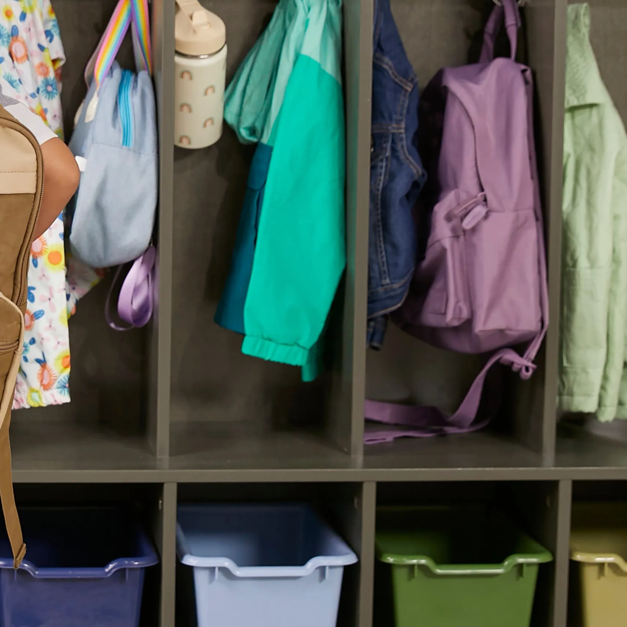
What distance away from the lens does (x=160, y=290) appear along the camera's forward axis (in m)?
2.59

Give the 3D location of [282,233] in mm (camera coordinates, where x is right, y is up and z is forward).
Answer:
(-59, 152, 2634)

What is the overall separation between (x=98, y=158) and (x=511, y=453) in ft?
3.19

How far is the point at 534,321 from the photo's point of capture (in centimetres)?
265

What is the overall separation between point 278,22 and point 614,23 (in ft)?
2.44

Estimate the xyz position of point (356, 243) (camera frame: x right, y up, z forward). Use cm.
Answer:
(8, 13, 263)

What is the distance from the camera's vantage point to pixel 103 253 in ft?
8.59

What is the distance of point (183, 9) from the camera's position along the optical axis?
2.62m

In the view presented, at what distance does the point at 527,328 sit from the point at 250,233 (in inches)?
22.4

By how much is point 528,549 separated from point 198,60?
3.70 feet

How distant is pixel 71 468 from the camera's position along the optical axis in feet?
8.40

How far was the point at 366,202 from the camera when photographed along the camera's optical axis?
2594 millimetres

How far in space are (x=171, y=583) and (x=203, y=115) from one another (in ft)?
2.86

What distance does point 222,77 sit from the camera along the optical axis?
266 cm

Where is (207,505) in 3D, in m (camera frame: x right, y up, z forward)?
(-0.22, -0.40, 2.95)

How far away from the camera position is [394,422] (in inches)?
116

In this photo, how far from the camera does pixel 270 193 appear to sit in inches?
103

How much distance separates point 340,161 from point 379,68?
0.20 metres
